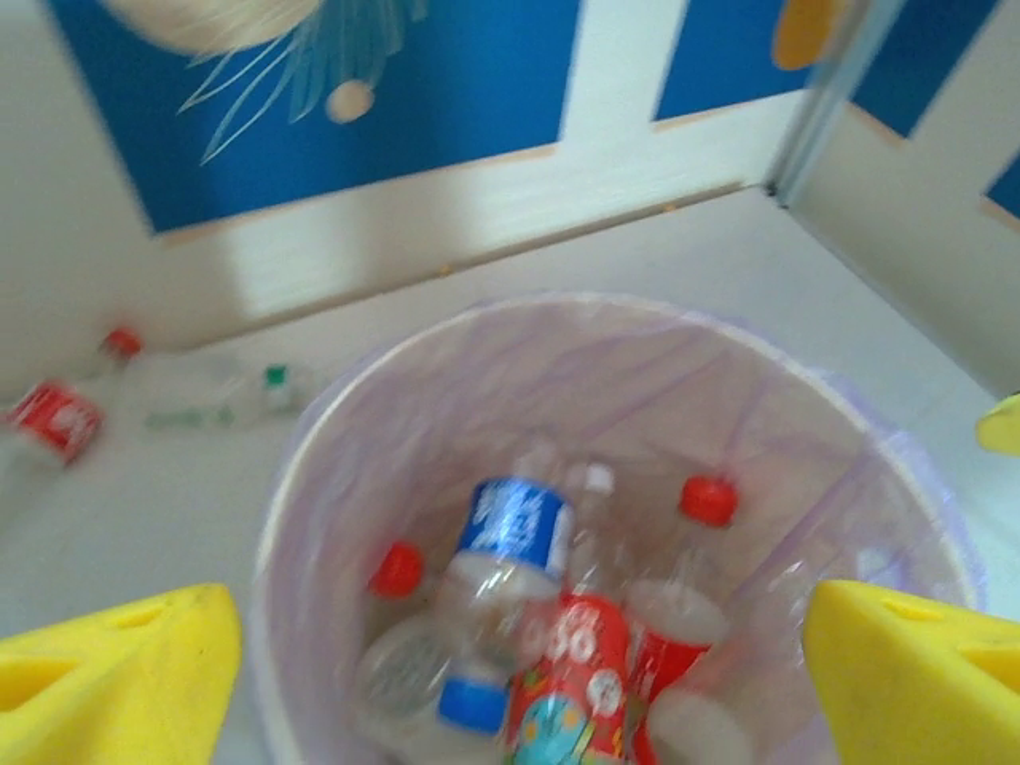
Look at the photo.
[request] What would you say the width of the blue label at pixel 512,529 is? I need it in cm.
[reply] 5 cm
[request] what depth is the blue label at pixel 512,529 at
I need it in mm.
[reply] 317 mm
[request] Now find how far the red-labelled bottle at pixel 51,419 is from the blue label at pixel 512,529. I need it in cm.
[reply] 42 cm
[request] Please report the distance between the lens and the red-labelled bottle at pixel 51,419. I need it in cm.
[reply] 51 cm
